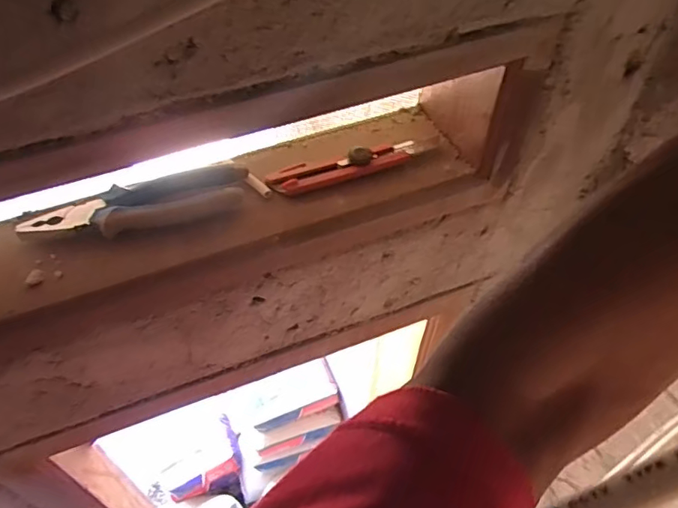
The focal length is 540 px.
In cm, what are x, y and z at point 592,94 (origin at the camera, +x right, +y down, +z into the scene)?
(22.4, -14.2, 49.9)

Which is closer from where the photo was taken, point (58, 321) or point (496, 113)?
point (58, 321)

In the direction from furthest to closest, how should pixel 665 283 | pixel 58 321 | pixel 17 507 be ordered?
pixel 17 507
pixel 58 321
pixel 665 283

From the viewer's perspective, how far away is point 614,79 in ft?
1.637

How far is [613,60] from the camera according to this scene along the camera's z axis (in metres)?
0.479

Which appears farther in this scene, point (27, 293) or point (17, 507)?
point (17, 507)

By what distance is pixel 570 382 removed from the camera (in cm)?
19.4

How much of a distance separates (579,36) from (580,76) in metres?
0.046

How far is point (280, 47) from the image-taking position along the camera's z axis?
0.326 metres

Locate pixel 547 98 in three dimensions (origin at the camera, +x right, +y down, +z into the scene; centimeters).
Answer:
(17.6, -13.2, 47.4)

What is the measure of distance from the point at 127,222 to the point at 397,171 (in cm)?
25.1

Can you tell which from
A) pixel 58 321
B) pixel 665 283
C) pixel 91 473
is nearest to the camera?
pixel 665 283

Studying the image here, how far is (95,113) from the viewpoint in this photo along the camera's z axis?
30.1cm

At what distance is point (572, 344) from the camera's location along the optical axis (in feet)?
0.636

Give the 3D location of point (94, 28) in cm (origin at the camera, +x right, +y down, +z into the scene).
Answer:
(-12.6, -11.7, 26.9)

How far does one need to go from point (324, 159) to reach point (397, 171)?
0.232ft

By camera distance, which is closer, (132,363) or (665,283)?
(665,283)

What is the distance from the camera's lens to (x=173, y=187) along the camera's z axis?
0.463 m

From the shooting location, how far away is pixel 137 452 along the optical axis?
96.6cm

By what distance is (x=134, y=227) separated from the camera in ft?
1.470

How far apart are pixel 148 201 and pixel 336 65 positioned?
0.210 meters

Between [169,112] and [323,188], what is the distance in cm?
19.1

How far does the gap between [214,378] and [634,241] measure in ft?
1.588
